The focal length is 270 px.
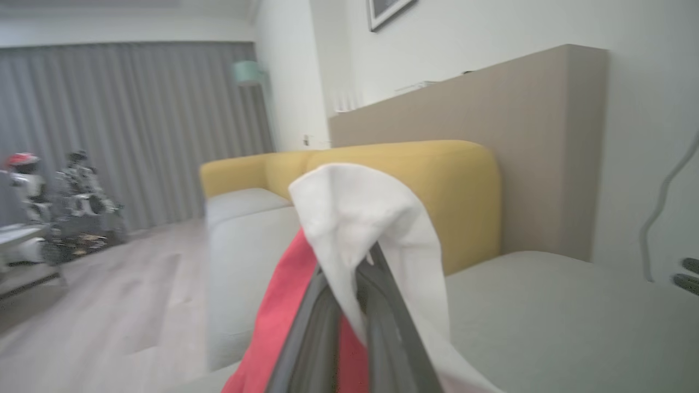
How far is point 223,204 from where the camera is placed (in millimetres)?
2058

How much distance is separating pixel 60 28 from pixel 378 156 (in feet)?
12.69

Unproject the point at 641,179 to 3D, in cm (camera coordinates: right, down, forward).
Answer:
(84.9, -8.2, 73.2)

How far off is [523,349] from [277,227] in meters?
1.03

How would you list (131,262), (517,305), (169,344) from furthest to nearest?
(131,262), (169,344), (517,305)

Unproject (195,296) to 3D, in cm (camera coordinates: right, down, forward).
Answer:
(-84.7, 49.0, 145.0)

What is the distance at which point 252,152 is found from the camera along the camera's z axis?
3.63 metres

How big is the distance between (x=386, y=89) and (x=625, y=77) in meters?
1.21

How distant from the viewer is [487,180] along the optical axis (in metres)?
0.79

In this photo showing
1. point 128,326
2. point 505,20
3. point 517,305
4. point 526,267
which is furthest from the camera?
point 128,326

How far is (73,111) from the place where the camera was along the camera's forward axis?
272.6 cm

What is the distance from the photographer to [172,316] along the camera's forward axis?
1280mm

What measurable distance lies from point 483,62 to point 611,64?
18.26 inches

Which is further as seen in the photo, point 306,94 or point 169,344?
point 306,94

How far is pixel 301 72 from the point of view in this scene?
219.5 cm

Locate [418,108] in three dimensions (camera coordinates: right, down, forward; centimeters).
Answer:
(29.5, -42.5, 113.8)

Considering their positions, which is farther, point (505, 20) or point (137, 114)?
point (137, 114)

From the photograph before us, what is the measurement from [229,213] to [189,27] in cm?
278.9

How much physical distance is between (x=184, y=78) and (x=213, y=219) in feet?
8.01

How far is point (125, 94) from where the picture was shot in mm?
2922

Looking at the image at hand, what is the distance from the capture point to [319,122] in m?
2.09

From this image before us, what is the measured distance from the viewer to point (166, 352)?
1.04 meters

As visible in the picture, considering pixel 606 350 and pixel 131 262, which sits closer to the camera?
pixel 606 350
